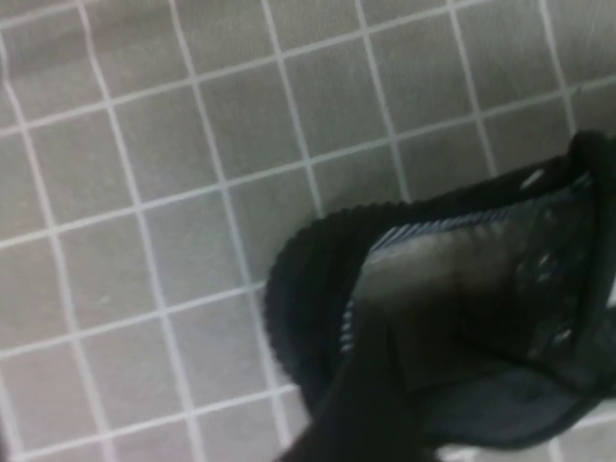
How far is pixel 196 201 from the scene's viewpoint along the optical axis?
257 millimetres

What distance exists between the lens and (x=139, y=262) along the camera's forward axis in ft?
0.845

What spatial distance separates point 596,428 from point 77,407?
0.231 metres

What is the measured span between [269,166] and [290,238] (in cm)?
3.3

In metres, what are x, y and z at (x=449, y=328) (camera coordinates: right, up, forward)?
(0.066, -0.040, 0.257)

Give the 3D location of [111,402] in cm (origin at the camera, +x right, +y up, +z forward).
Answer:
(-8.4, -7.3, 25.8)

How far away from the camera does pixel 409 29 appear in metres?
0.257

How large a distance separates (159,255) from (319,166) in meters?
0.081

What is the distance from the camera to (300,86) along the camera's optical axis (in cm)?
25.7

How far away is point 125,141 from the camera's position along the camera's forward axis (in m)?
0.257

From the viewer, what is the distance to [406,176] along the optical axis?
258 mm

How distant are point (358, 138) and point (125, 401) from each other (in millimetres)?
156

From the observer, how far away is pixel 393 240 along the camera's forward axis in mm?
254

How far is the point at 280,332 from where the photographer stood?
254 millimetres

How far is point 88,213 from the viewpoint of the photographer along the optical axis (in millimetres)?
257

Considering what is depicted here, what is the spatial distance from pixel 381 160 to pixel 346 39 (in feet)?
0.181

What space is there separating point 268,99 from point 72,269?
11.4cm

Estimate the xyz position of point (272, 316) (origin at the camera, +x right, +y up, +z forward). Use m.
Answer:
(-0.012, -0.035, 0.256)
